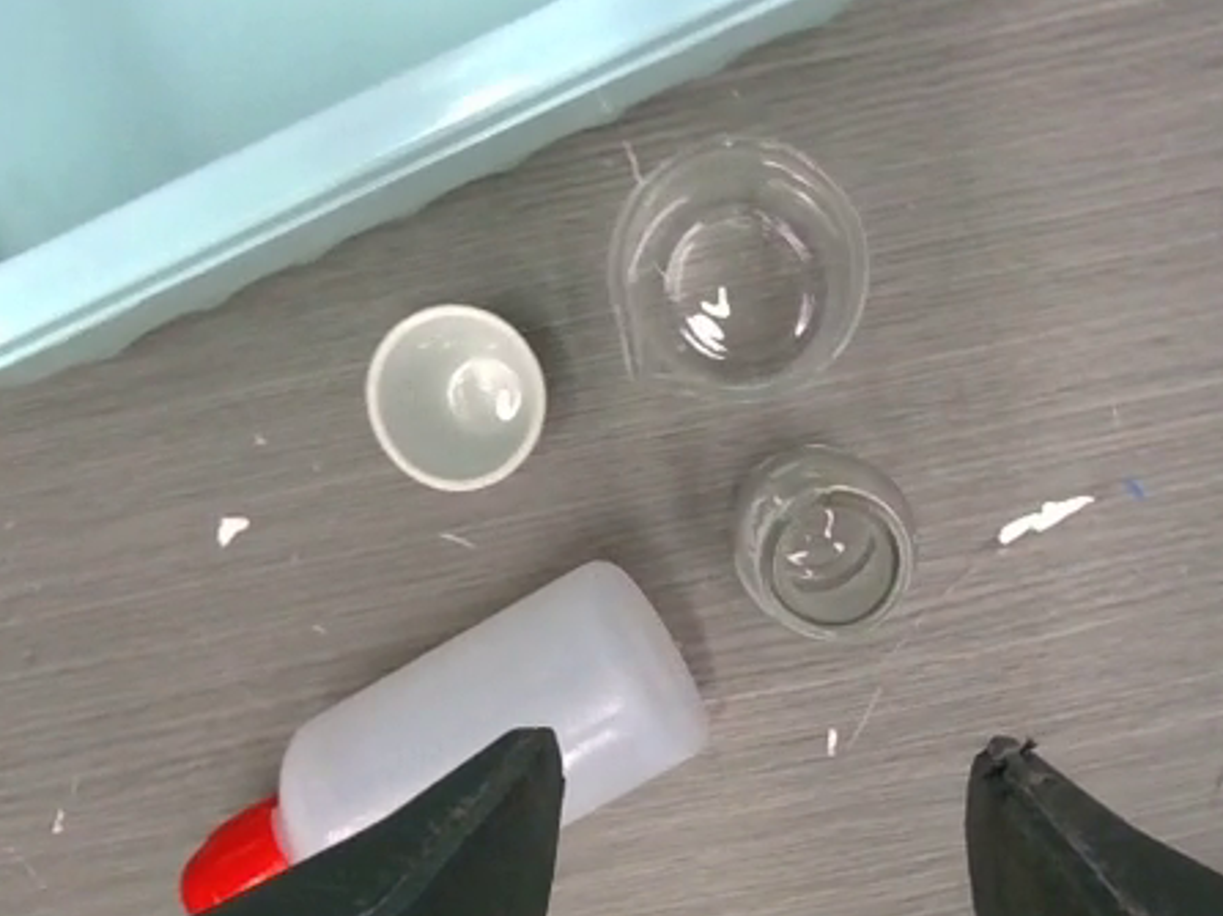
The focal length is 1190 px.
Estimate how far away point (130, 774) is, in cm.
35.1
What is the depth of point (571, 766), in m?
0.295
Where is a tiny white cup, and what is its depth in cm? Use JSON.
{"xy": [456, 396], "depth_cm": 31.3}
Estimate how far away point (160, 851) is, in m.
0.356
